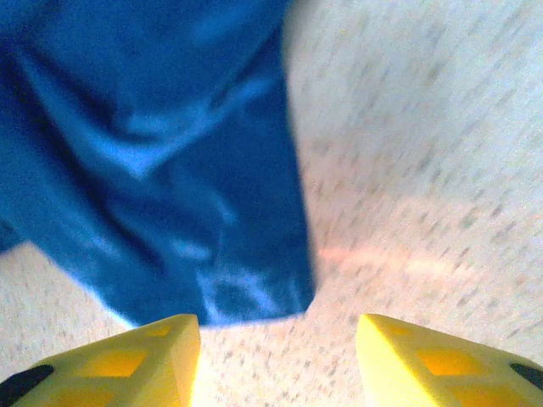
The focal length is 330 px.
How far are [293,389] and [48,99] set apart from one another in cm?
18.8

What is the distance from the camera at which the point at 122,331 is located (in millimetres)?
211

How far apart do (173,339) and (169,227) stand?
86 millimetres

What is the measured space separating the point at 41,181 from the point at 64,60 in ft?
0.191

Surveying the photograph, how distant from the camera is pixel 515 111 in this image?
10.1cm

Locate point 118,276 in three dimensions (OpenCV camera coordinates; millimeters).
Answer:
(-78, 35, 167)

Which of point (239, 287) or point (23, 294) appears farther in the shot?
point (23, 294)

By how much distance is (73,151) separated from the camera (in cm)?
15.3

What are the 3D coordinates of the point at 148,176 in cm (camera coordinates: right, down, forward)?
(-5.5, -1.3, 14.7)

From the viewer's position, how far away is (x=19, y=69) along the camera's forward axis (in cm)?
14.7

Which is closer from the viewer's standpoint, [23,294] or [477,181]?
[477,181]

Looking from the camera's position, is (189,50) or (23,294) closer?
(189,50)

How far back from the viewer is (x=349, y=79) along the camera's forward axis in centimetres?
11.3

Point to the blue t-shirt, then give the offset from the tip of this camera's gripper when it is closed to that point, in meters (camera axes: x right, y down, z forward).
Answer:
(187, 186), offset (-0.038, -0.043, 0.050)

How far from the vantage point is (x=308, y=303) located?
149 mm

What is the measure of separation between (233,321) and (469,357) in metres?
0.116

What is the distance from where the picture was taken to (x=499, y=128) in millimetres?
104

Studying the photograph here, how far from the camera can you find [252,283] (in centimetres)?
14.9
